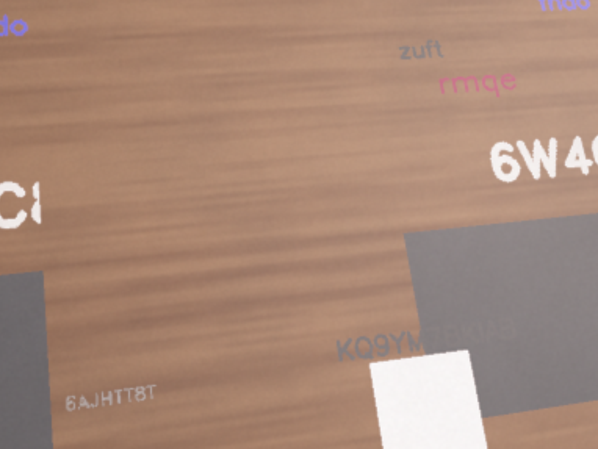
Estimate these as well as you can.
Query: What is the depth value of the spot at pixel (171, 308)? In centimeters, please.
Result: It's about 22.1 centimeters away.
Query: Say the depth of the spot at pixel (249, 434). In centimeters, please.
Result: It's about 21.3 centimeters away.
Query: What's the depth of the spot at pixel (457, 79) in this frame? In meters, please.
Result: 0.261 meters.
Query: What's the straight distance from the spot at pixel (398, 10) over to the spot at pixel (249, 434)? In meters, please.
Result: ~0.175 meters
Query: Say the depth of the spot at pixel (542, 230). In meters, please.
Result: I'd say 0.248 meters.
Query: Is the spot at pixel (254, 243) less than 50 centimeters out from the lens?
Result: Yes
